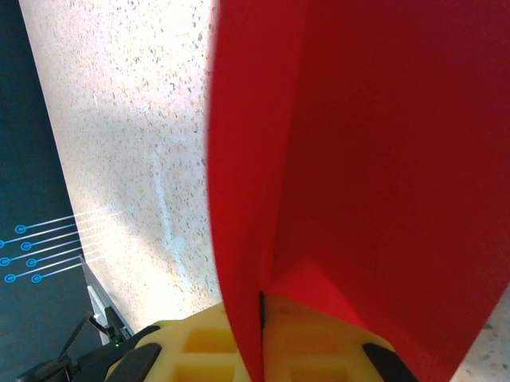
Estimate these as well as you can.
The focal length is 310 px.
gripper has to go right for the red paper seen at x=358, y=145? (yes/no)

Yes

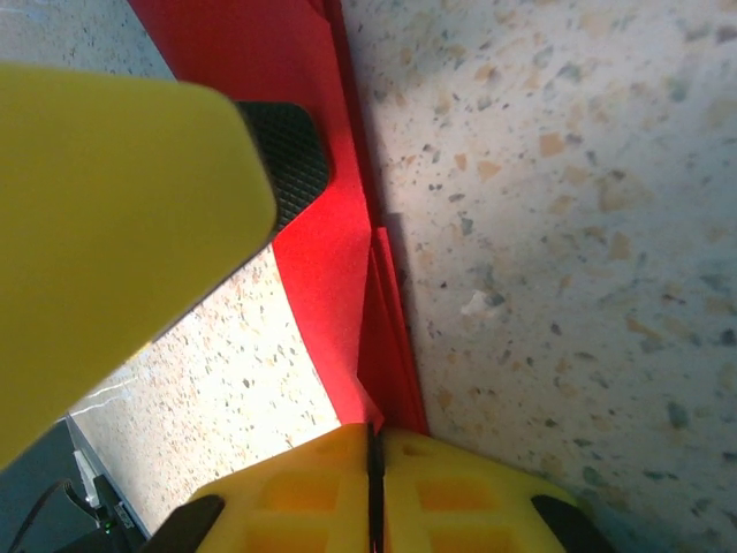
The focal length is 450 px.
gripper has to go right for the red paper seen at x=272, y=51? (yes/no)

No

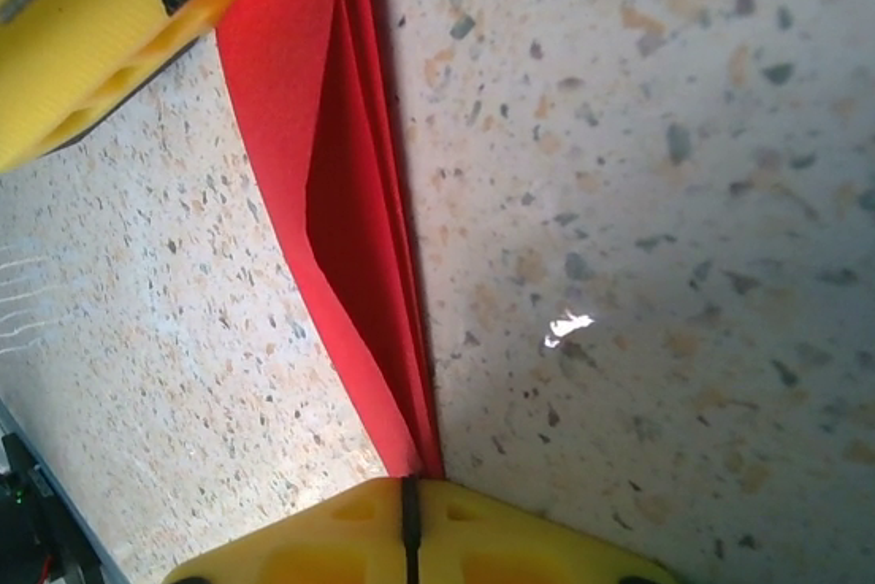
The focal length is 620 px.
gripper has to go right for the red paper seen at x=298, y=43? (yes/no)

No

